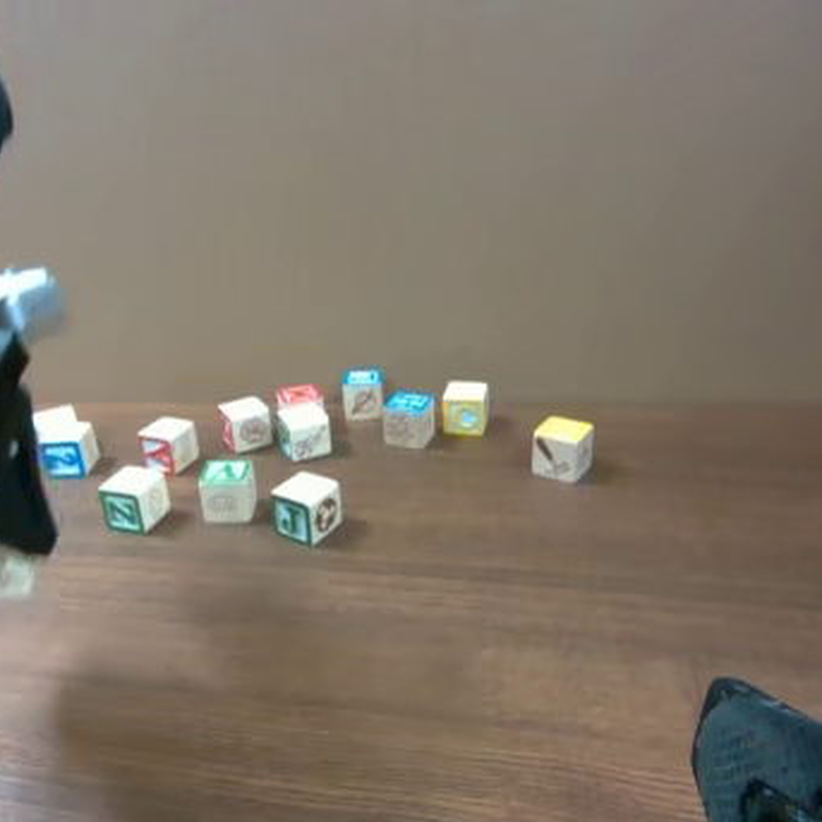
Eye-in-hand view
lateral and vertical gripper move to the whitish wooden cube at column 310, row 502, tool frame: Left 0.009 metres / down 0.156 metres.
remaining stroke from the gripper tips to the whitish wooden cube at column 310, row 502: 0.324 metres.
